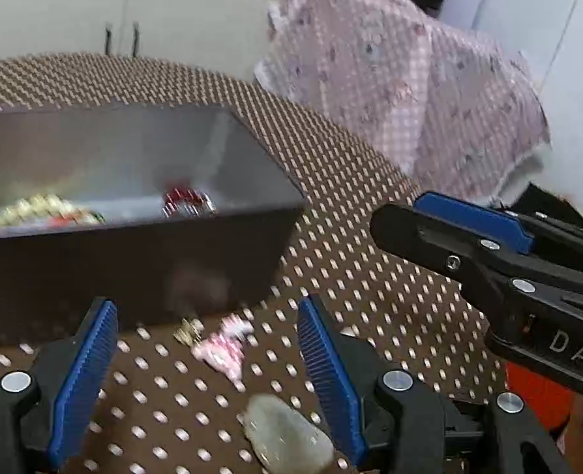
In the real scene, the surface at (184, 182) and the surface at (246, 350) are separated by 116 millimeters, point to point.
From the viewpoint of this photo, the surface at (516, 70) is 967 millimeters away.
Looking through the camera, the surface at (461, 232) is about 132 millimeters away.
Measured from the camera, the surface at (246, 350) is 185 millimeters away.
